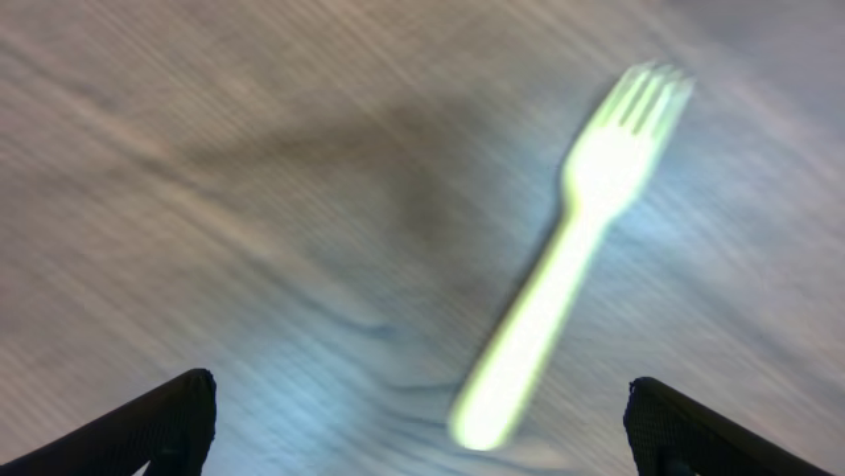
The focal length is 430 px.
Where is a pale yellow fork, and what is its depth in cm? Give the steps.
Position in the image: (617, 150)
Endpoints: (461, 443), (661, 66)
Apparent size = √((661 − 461)² + (443 − 66)²) = 427 px
True size ≈ 16.5 cm
Distance from the camera = focal length × true size ÷ apparent size = 430 × 16.5 ÷ 427 = 16.6 cm
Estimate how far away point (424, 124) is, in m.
0.166
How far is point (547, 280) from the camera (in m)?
0.166
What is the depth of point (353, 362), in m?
0.179
